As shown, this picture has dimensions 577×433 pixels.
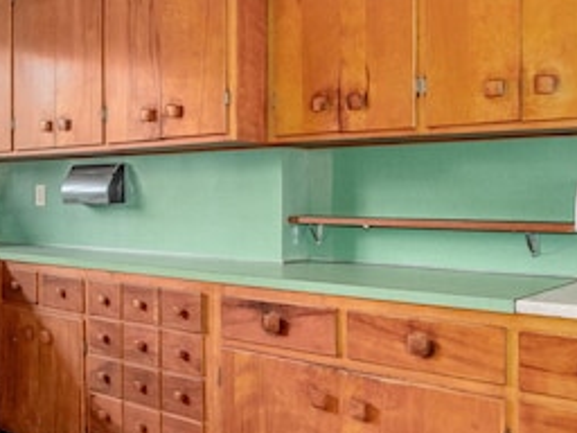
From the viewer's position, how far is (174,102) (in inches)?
117

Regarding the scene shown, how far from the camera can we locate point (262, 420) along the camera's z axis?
266 cm

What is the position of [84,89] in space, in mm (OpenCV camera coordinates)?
(-893, -560, 3301)

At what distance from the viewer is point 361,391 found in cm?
244

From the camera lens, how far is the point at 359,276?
2.66 m

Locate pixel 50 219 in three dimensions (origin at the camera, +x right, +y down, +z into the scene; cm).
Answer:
(-126, 2, 396)

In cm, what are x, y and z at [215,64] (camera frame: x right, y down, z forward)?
(-28, -56, 286)

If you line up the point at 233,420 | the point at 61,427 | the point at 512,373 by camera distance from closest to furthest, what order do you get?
the point at 512,373, the point at 233,420, the point at 61,427

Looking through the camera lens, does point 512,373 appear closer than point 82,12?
Yes

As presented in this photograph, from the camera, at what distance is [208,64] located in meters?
2.88

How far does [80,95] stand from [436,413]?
77.9 inches

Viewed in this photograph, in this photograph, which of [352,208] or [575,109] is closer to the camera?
[575,109]

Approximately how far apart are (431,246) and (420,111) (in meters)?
0.57

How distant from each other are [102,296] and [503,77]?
1.68m

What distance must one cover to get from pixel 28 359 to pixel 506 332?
7.01 ft

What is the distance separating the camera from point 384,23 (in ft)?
8.78

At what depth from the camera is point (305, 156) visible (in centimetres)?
320

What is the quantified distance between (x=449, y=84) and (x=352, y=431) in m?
1.11

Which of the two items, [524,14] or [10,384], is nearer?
[524,14]

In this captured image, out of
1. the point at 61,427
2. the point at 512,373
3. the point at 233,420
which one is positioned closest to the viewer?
the point at 512,373

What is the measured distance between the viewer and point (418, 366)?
7.68 feet

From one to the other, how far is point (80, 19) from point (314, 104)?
1210 mm

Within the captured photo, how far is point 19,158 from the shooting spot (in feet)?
12.5
